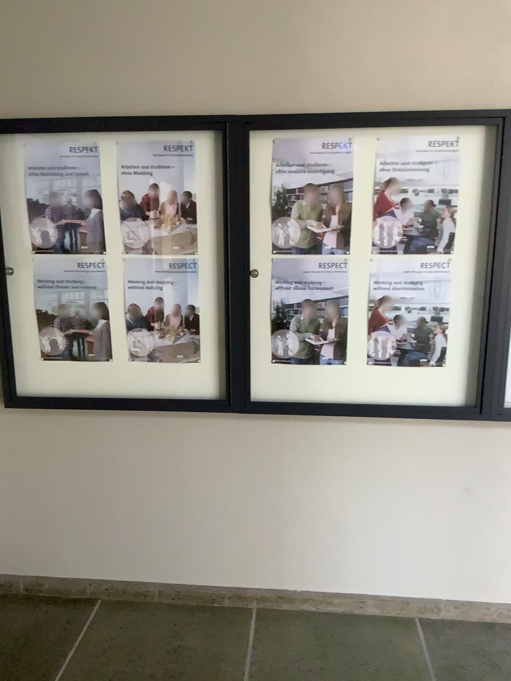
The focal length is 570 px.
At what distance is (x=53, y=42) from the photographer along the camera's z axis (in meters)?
2.09

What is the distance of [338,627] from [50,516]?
4.28 feet

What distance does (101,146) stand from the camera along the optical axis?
84.4 inches

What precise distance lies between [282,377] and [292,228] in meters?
0.59

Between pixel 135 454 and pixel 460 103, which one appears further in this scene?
pixel 135 454

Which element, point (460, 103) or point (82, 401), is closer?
point (460, 103)

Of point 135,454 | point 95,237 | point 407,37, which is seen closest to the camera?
point 407,37

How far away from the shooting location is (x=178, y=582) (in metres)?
2.47

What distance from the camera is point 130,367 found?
231cm

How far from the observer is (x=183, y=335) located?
2.26m

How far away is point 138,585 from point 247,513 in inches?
23.6

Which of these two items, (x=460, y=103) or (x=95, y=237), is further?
(x=95, y=237)

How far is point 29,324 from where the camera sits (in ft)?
7.56

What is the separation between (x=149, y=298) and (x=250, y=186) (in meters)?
0.59

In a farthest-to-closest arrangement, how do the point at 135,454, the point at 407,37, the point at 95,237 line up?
the point at 135,454, the point at 95,237, the point at 407,37

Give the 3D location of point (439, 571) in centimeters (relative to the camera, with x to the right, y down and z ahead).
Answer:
(77, 100, 236)

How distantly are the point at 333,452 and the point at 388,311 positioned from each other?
62 centimetres

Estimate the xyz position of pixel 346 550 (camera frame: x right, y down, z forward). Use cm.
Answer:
(39, 92, 238)

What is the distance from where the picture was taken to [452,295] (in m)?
2.14

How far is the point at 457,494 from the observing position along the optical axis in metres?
2.29

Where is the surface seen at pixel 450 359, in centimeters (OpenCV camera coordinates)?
(76, 10, 219)

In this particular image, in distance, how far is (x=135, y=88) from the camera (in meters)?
2.09

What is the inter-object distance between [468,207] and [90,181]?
1.42m
